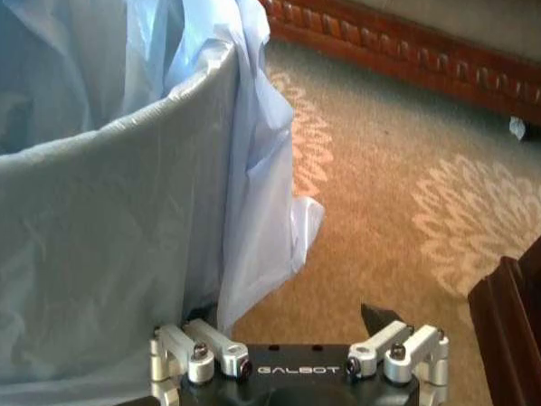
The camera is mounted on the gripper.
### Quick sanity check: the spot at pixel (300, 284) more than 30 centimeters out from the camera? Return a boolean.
true

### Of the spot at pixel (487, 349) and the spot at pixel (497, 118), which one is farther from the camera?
the spot at pixel (497, 118)

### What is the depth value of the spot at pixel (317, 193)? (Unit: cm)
about 50.1 centimeters

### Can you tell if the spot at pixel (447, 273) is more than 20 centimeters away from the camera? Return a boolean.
true

